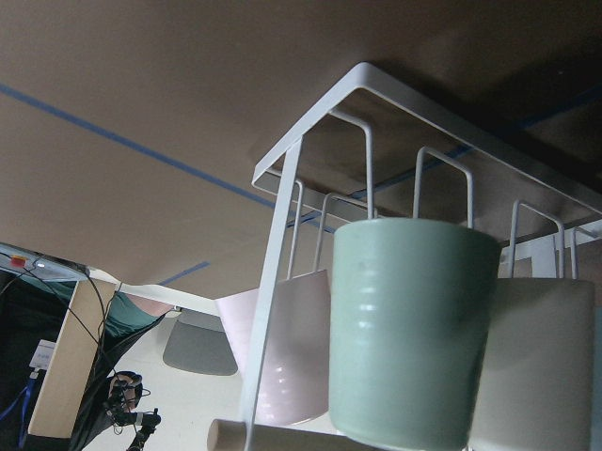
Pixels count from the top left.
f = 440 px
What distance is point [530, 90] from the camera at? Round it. Point [530, 90] sits about 21 cm away.
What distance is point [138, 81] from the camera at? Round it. Point [138, 81] sits about 24 cm away.
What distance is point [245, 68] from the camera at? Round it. Point [245, 68] sits about 22 cm away.
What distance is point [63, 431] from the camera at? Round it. Point [63, 431] sits about 108 cm away.
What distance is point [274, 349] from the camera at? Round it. Point [274, 349] sits about 25 cm away.
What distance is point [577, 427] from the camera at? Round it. Point [577, 427] sits about 19 cm away.
